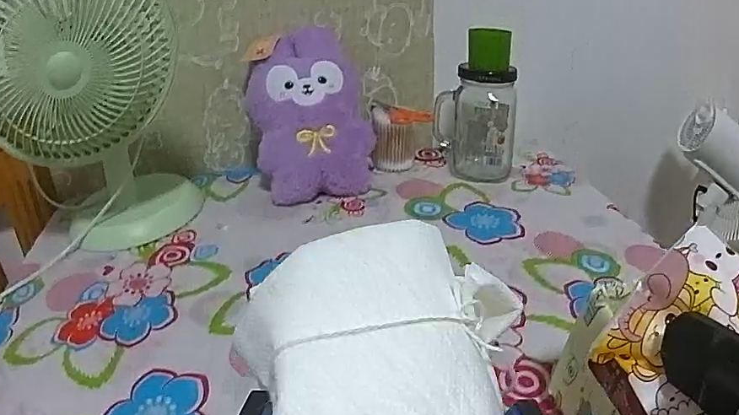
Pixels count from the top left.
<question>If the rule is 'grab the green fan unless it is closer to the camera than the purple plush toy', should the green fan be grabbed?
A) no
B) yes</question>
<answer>A</answer>
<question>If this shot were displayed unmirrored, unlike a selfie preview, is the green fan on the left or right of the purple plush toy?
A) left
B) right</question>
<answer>A</answer>
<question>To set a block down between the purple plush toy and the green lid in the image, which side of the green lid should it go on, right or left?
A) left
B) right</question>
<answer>A</answer>
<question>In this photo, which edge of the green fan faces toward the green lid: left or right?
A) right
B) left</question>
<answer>A</answer>
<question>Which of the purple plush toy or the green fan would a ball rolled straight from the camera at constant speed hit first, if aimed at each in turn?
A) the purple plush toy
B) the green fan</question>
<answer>B</answer>
